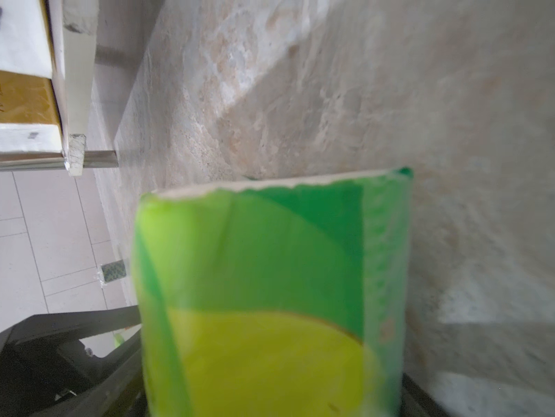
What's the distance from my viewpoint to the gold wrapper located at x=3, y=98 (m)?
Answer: 0.219m
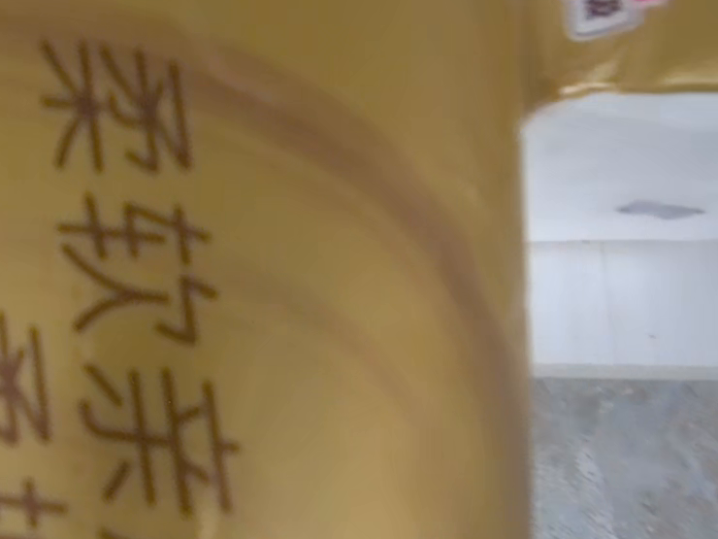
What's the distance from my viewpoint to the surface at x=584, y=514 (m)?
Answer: 0.253m
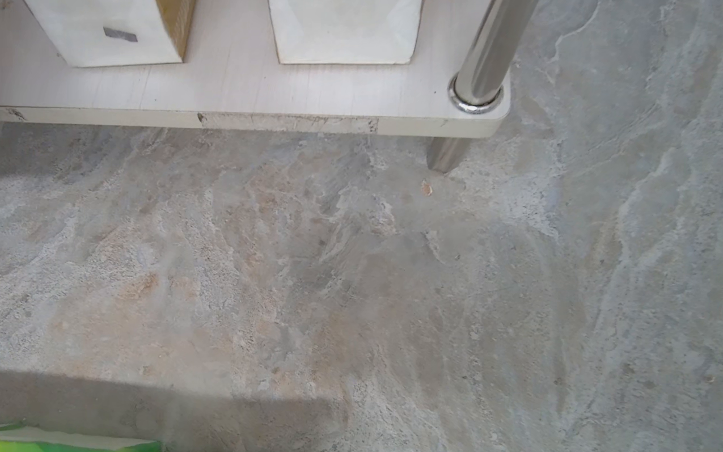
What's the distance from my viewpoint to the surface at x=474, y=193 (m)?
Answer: 0.311m
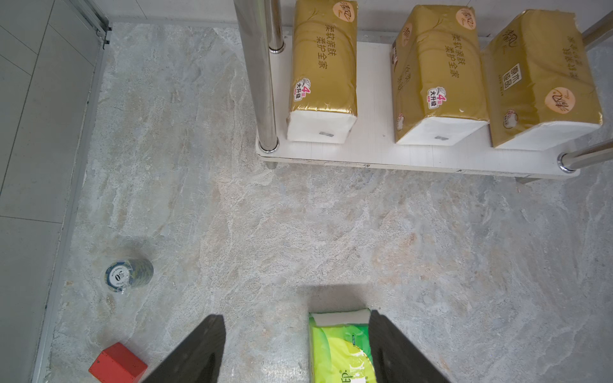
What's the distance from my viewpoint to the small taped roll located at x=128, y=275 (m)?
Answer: 0.289m
